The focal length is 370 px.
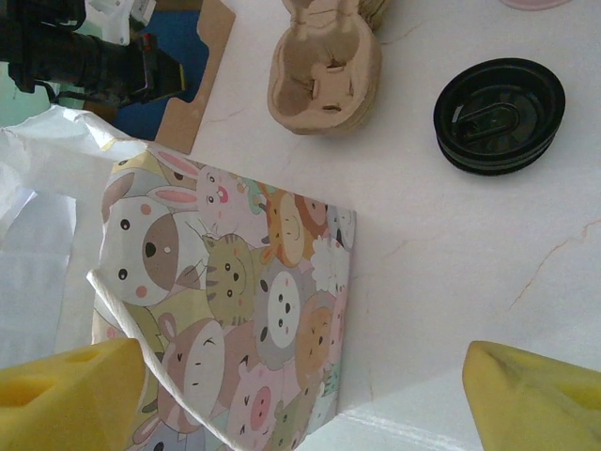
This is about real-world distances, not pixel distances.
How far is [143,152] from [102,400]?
12.6 cm

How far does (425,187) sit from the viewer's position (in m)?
0.35

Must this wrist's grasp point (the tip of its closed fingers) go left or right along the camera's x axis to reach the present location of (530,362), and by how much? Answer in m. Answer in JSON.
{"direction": "right", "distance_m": 0.049}

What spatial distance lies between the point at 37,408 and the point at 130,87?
1.514 ft

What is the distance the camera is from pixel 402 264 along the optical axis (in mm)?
350

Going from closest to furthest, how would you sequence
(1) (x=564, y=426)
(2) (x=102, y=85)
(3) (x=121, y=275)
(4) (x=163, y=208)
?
(1) (x=564, y=426) → (3) (x=121, y=275) → (4) (x=163, y=208) → (2) (x=102, y=85)

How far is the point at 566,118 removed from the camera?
11.69 inches

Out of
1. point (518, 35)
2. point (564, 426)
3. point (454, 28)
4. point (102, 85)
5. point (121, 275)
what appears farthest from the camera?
point (102, 85)

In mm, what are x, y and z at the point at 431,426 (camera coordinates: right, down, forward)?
(116, 175, 319)

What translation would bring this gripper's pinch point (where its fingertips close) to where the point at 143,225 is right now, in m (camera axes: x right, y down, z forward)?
(-0.070, -0.034, 0.069)

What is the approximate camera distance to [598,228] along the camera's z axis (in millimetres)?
278

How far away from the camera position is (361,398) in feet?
1.16

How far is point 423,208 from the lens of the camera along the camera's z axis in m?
0.35

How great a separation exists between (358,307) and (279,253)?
0.15m

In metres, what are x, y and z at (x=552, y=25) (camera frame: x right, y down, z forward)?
(0.215, -0.169, 0.309)

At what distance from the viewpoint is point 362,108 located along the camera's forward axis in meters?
0.32

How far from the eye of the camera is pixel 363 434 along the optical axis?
1.143 feet

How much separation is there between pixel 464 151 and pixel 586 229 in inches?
4.34

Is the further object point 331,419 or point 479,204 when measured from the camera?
point 331,419

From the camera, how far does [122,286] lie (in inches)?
5.97

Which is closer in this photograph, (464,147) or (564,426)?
(564,426)

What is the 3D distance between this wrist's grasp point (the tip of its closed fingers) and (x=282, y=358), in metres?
0.17

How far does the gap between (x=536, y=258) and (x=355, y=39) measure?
0.24 m

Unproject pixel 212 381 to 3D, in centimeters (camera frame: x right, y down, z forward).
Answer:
(-4.5, 8.1, 19.2)

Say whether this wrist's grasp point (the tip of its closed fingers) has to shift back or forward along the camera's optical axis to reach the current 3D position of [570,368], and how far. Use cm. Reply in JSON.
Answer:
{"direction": "back", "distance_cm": 1.9}

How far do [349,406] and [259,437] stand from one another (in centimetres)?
15.1
